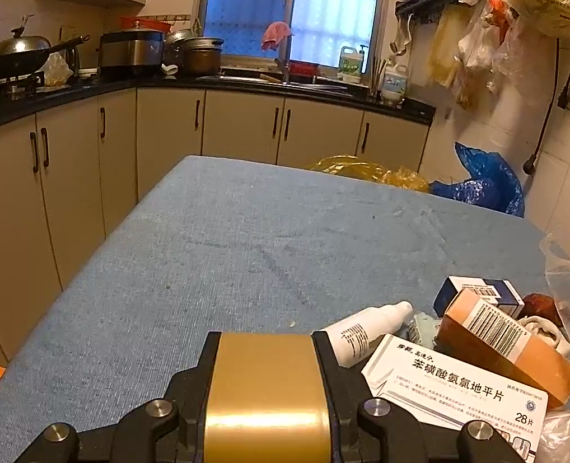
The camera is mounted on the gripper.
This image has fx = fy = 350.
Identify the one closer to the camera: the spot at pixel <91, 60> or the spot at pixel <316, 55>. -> spot at pixel <91, 60>
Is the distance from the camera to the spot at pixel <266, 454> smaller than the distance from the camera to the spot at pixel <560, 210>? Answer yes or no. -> yes
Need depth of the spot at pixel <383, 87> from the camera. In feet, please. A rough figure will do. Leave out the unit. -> 6
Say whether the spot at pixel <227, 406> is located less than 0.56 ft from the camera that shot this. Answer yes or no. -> yes
